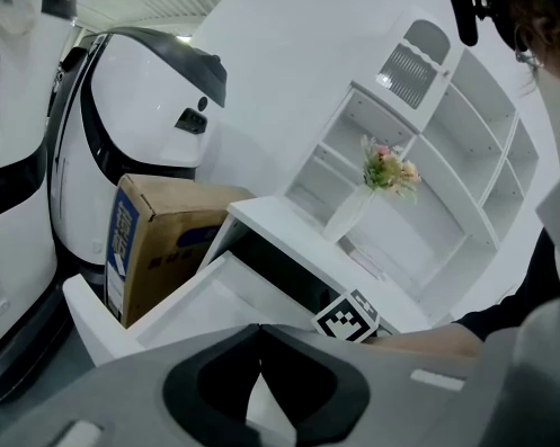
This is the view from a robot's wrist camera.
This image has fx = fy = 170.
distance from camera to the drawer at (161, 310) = 0.18 m
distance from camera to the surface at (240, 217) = 0.30 m
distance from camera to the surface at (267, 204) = 0.47 m
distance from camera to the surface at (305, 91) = 0.81 m
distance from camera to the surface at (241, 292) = 0.40 m
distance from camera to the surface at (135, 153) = 0.40 m
